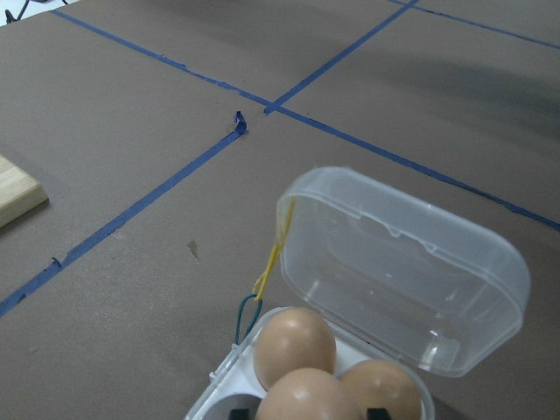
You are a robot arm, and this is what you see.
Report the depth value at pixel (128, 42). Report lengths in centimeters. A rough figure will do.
54 centimeters
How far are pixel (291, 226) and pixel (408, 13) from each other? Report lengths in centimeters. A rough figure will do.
60 centimeters
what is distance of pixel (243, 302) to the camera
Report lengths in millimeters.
276 millimeters
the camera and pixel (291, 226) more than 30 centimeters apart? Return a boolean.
false
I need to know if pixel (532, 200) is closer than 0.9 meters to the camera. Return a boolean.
true
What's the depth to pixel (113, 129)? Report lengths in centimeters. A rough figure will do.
40 centimeters
